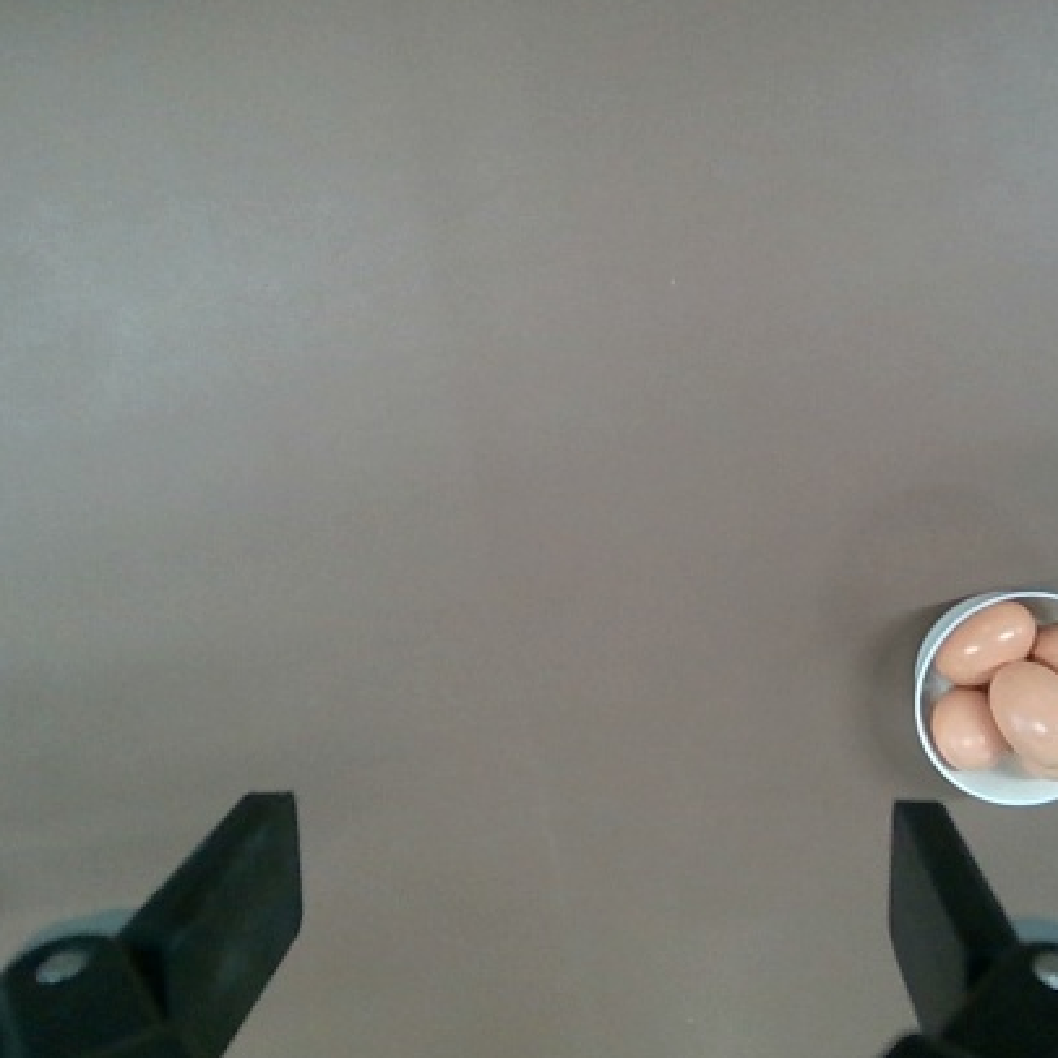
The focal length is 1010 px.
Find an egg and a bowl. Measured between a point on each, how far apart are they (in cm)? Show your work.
Egg: at (996, 634), depth ≈ 53.5 cm
Bowl: at (1009, 788), depth ≈ 54.2 cm
Offset across the image ≈ 8.5 cm
Depth offset = 54.2 - 53.5 = 0.7 cm
Total distance = sqrt(offset across the image^2 + depth offset^2) = sqrt(8.5^2 + 0.7^2) = 8.5 cm
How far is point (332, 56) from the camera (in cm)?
53.0
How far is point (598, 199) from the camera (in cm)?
54.1
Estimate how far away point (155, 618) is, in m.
0.57
